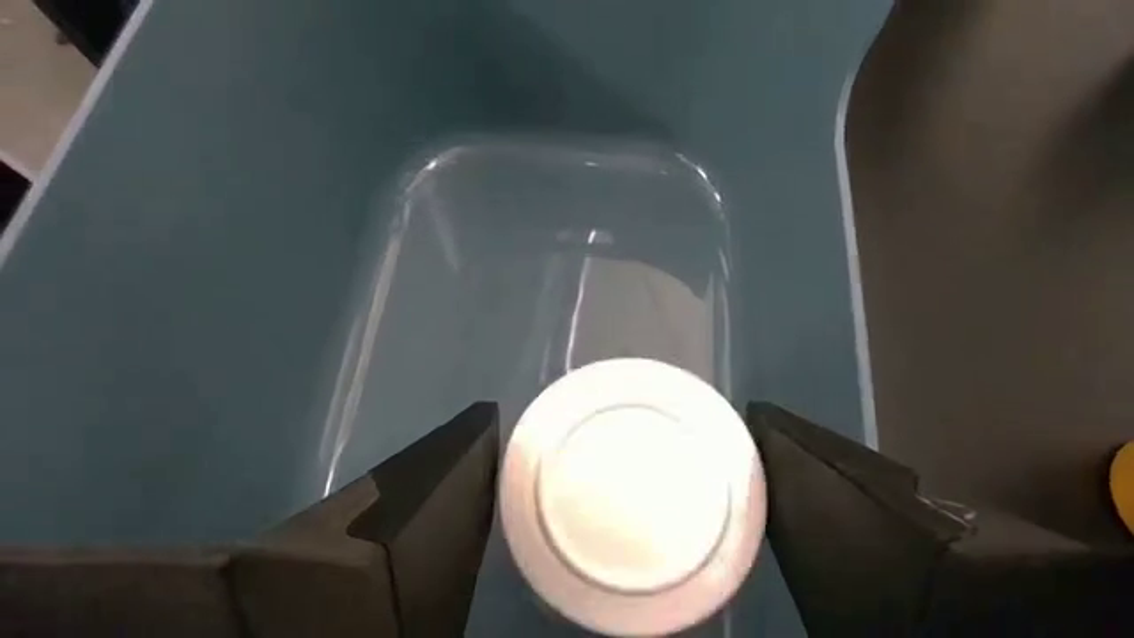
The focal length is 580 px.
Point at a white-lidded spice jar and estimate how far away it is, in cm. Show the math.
Position in the image: (631, 497)
Edges: (498, 497), (766, 497)
Apparent size = 766 - 498 = 268 px
Physical size ~ 3.8 cm
Distance = focal length * physical size / apparent size = 580 * 3.8 / 268 = 8.2 cm
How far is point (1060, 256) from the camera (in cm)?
24.3
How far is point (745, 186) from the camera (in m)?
0.232
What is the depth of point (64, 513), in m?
0.119
